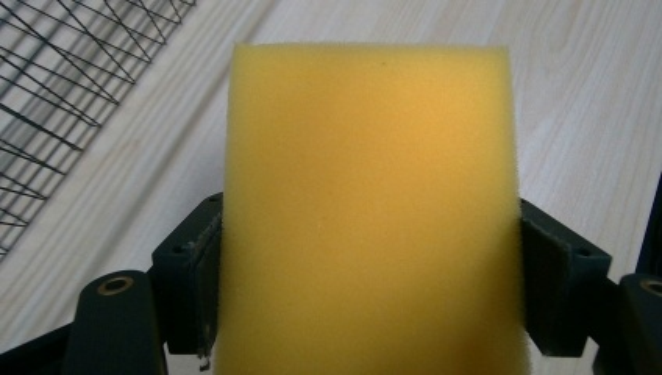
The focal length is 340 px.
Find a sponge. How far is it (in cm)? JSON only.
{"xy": [367, 203], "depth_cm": 7.2}
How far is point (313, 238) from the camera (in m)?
0.072
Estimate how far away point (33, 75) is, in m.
0.166
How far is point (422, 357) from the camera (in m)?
0.071
